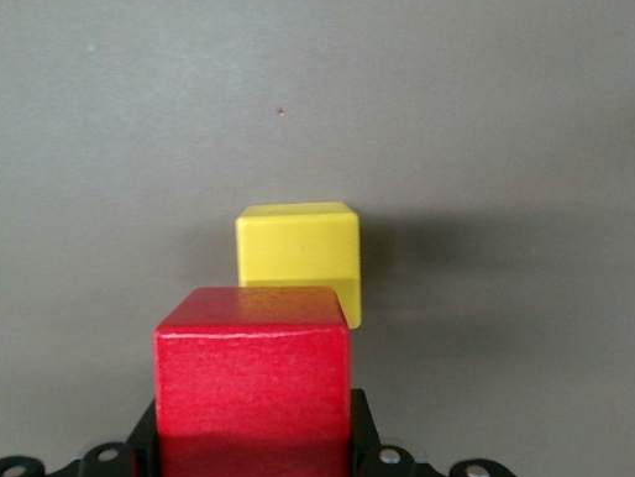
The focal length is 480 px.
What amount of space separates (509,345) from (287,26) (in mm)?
197

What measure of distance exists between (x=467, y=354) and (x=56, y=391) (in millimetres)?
221

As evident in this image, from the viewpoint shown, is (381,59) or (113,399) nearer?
(381,59)

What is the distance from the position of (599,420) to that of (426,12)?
23.4 centimetres

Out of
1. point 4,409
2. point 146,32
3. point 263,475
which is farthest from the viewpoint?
point 4,409

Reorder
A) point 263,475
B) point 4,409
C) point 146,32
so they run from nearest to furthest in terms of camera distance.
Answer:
point 263,475 < point 146,32 < point 4,409

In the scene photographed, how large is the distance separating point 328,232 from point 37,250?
0.153 meters

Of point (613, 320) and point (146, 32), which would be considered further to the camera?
point (613, 320)

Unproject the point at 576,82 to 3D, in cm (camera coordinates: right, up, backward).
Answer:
(12.4, 7.5, -23.5)

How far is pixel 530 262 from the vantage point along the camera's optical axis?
0.822 ft

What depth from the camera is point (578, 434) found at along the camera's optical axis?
0.886 feet

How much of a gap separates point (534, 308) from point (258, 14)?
0.663 ft

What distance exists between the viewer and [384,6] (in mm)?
223

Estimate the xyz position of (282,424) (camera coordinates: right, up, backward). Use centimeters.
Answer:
(-0.9, -4.7, -12.1)

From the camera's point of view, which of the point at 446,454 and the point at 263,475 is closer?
the point at 263,475

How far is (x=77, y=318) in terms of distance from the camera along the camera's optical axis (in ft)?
0.798

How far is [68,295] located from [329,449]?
17.8 centimetres

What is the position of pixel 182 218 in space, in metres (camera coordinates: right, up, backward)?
(-0.068, 0.010, -0.237)

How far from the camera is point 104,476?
105mm

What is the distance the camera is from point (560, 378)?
0.263m

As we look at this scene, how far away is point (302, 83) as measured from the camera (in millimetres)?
228

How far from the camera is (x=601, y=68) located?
0.768 feet

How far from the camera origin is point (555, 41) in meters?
0.231
